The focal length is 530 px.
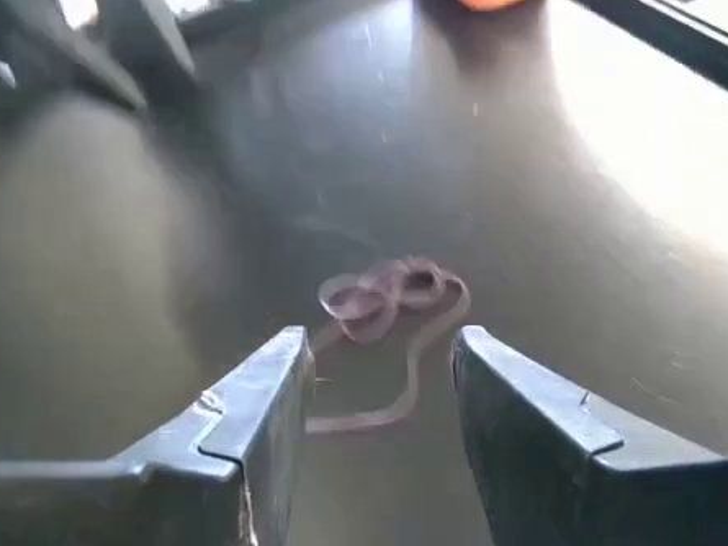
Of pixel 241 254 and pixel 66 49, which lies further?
pixel 241 254

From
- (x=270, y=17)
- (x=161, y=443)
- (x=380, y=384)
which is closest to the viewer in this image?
(x=161, y=443)

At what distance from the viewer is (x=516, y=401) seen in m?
0.078

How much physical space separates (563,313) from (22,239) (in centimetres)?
37.5

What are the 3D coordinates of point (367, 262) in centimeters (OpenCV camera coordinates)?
(0.2, -0.7, 33.9)

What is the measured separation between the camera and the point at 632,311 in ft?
0.999

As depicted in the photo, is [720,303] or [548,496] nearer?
[548,496]

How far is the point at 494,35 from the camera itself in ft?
1.548

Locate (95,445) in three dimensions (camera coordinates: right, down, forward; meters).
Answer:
(-0.147, 0.094, 0.284)

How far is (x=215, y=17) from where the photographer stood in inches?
20.54

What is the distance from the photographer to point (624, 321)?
0.302 meters

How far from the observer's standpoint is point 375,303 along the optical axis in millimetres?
322

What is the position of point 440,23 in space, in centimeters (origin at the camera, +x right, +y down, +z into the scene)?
(7.1, -23.0, 49.0)

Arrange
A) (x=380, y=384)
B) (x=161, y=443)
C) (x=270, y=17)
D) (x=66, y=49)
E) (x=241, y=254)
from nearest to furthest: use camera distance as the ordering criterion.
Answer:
(x=161, y=443)
(x=66, y=49)
(x=380, y=384)
(x=241, y=254)
(x=270, y=17)

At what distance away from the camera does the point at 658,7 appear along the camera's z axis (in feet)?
1.452

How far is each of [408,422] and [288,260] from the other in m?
0.131

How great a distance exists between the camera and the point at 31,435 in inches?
11.40

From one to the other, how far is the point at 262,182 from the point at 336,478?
21.9 centimetres

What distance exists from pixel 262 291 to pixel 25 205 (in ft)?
0.725

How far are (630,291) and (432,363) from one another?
0.403 ft

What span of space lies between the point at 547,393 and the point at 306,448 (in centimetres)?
21.7

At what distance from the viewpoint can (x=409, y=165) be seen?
15.21 inches

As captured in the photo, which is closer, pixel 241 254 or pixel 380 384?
pixel 380 384
